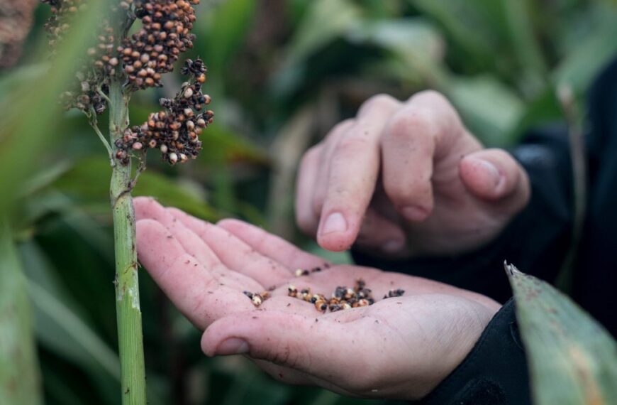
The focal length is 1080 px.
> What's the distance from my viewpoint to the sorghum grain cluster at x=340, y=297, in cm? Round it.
Approx. 55 centimetres
